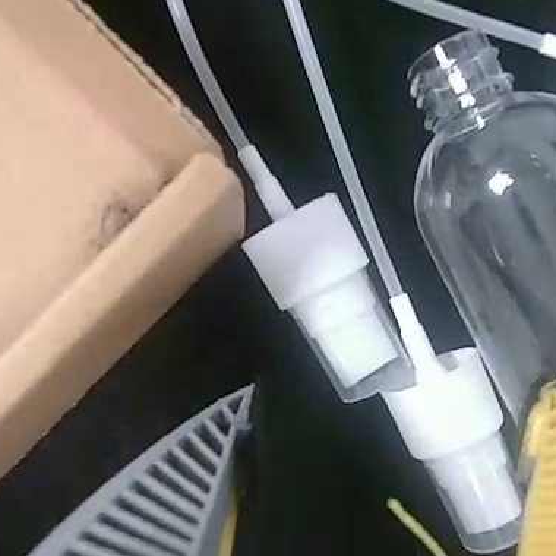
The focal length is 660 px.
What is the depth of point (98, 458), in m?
0.160
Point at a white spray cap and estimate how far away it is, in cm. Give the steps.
Pixel: (446, 411)
Opposite edges: (427, 370), (512, 543)
Span in the image = sqrt((512 - 427)**2 + (543 - 370)**2) = 193 px
Physical span ~ 4.4 cm
Distance from the camera = focal length * physical span / span in the image = 660 * 4.4 / 193 = 15.0 cm
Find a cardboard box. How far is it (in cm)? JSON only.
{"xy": [63, 199], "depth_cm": 16.3}
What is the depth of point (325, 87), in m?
0.173
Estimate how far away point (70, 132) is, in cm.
16.4
